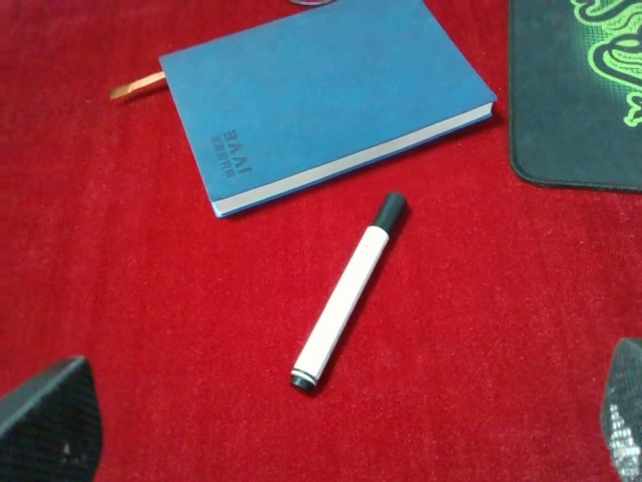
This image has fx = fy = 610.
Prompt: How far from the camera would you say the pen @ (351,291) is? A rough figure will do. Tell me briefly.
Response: Approximately 39 centimetres.

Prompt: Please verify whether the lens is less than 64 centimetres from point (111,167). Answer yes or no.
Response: Yes

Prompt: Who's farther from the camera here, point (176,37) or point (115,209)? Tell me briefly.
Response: The more distant is point (176,37).

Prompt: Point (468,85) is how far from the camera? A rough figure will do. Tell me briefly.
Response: Roughly 45 centimetres.

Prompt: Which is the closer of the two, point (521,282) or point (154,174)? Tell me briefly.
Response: Point (521,282) is in front.

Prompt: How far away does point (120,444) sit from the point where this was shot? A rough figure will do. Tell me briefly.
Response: 36 centimetres from the camera.

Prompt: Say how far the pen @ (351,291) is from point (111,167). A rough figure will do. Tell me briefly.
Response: ~22 centimetres

